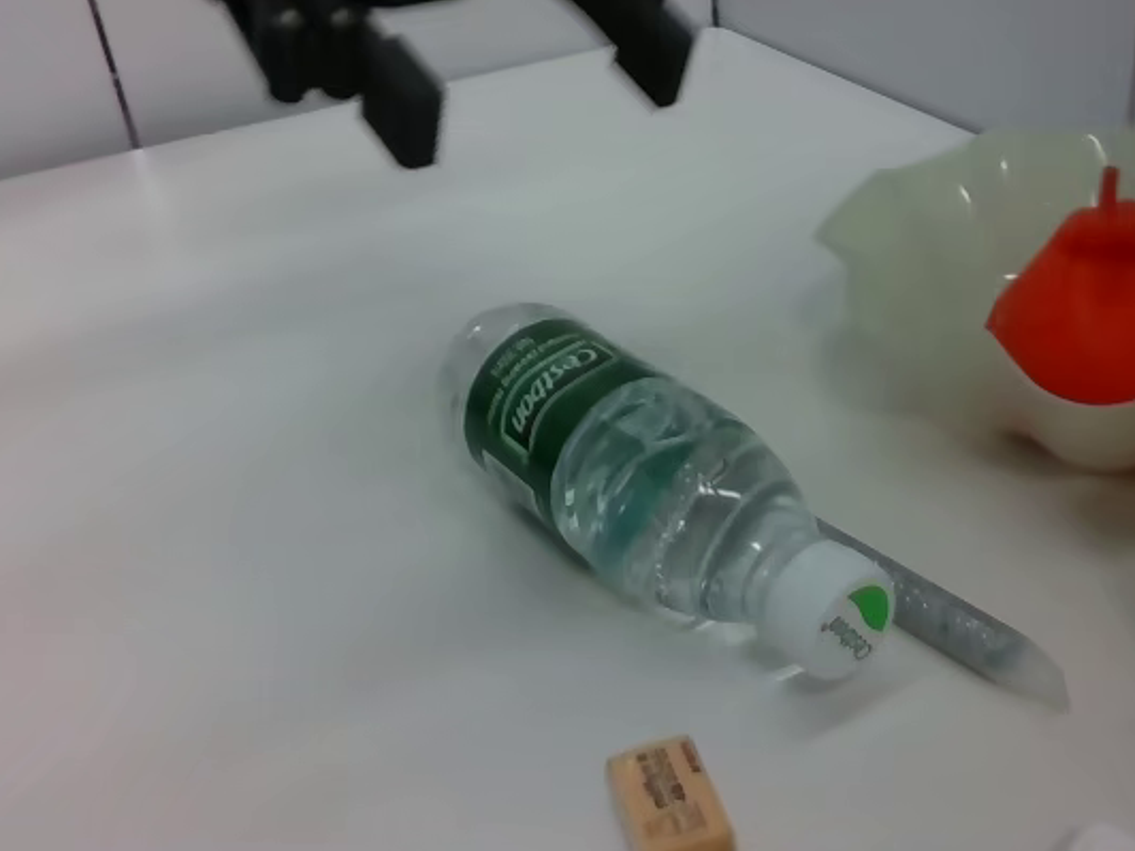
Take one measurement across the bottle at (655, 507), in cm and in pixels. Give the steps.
Real size ≈ 5.9 cm
Edge pixels: (604, 578), (725, 413)
Size in the image = √((725 - 604)² + (578 - 413)²) = 205 px
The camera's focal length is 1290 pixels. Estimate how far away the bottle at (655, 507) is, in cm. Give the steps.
Distance from the camera = focal length × real size / size in the image = 1290 × 5.9 / 205 = 37.1 cm
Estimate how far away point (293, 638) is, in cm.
38.4
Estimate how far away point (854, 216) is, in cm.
48.3
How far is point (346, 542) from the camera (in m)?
0.423
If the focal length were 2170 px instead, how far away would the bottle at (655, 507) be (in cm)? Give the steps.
Distance from the camera = focal length × real size / size in the image = 2170 × 5.9 / 205 = 62.5 cm
